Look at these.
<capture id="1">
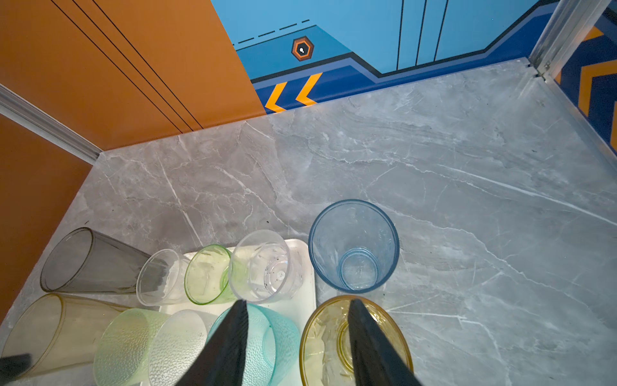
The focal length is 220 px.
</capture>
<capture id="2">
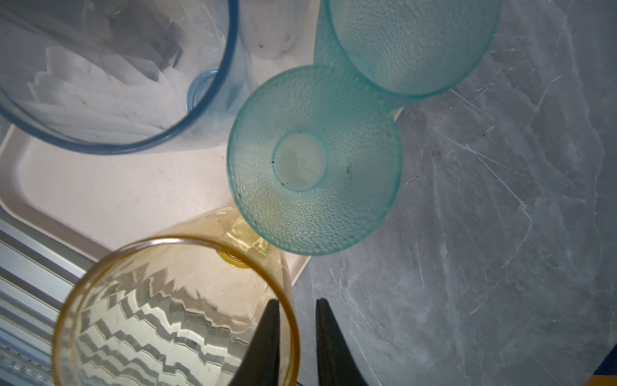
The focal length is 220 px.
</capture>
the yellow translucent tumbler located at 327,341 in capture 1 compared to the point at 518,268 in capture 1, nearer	yellow translucent tumbler located at 327,341 in capture 1
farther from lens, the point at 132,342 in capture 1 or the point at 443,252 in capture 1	point at 443,252 in capture 1
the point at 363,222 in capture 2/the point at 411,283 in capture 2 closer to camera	point at 363,222 in capture 2
